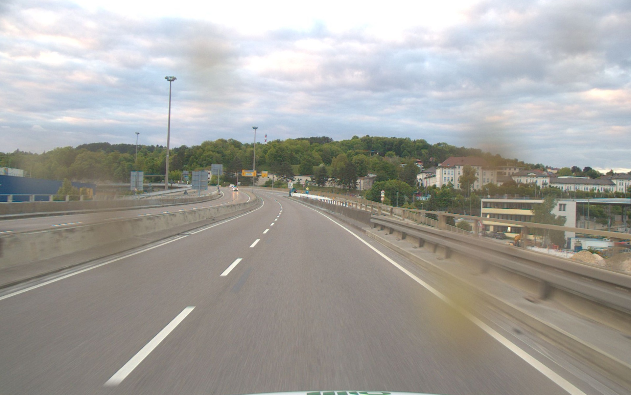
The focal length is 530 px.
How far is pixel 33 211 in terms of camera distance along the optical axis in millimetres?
29906

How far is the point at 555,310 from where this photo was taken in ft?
21.3

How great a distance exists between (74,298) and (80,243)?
5775mm

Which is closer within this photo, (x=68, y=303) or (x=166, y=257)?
(x=68, y=303)

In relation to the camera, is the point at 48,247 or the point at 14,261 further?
the point at 48,247

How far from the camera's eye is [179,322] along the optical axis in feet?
21.2

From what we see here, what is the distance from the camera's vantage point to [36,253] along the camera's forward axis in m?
11.1

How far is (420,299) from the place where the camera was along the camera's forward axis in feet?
26.6

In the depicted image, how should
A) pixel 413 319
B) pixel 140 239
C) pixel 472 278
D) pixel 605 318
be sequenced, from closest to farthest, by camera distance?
pixel 605 318, pixel 413 319, pixel 472 278, pixel 140 239

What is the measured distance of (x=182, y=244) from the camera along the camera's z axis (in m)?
17.0

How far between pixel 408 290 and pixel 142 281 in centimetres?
472

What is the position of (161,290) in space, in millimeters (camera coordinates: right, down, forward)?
(-2578, 1489, 8600)

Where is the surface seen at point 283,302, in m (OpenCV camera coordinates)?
(-0.55, 1.51, 7.78)

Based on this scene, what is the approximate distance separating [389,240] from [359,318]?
33.6 feet

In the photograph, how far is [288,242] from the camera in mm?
18185

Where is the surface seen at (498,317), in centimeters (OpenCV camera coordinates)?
(231, 152, 687)

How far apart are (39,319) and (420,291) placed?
5.58 metres

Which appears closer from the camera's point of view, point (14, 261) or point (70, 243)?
point (14, 261)

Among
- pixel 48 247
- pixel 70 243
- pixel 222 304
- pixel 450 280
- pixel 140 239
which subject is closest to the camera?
pixel 222 304

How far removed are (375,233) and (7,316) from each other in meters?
14.6

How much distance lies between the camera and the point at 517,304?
6834 mm

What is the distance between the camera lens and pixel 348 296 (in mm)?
8328

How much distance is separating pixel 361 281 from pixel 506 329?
385 centimetres
